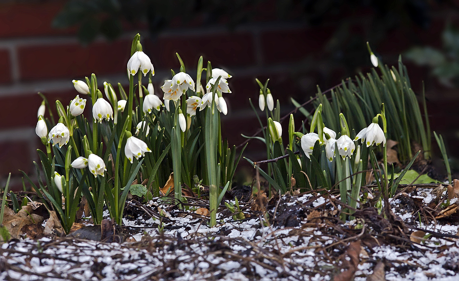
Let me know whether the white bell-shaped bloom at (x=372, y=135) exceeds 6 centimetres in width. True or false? false
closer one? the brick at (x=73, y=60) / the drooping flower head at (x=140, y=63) the drooping flower head
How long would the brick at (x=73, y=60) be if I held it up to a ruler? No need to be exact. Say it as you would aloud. twenty centimetres
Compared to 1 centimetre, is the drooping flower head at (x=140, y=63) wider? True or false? true
